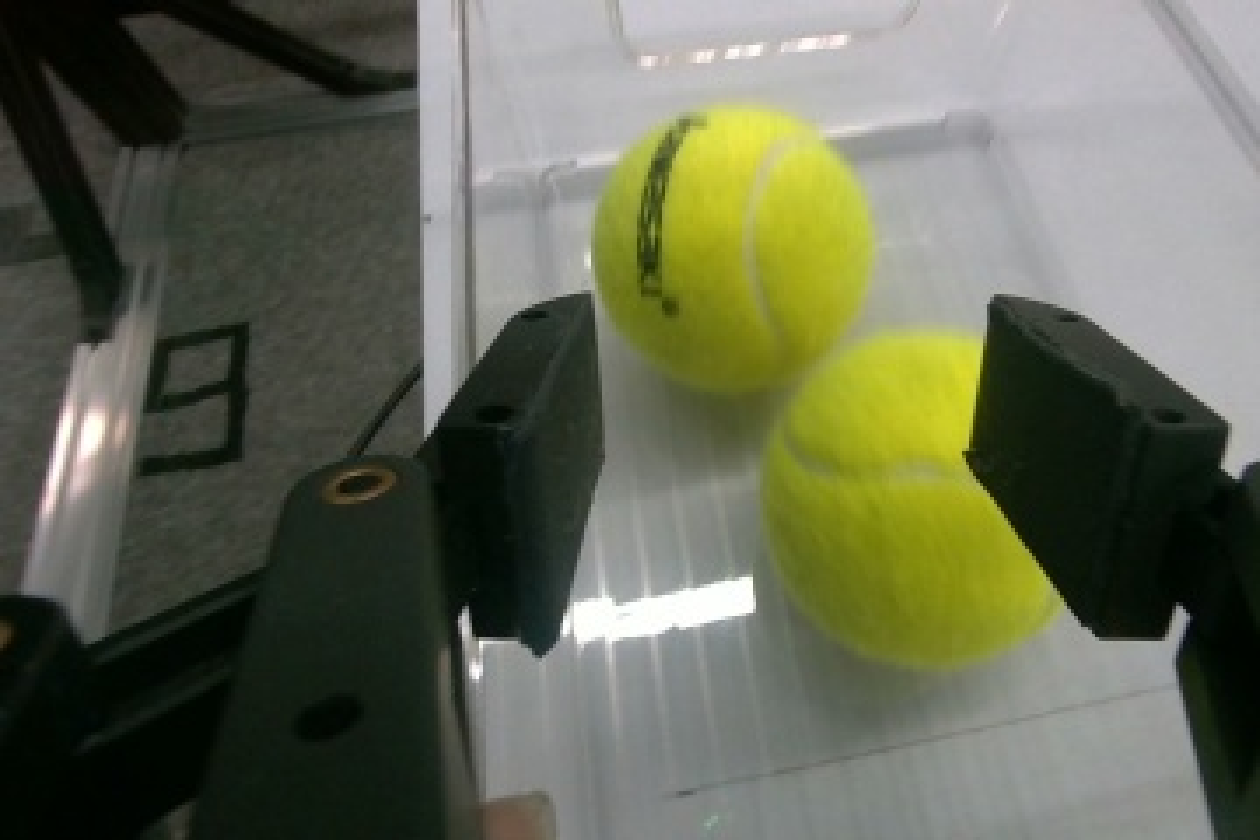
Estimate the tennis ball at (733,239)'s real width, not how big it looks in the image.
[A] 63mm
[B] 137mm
A
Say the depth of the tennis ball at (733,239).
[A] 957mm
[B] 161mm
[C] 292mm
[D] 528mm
B
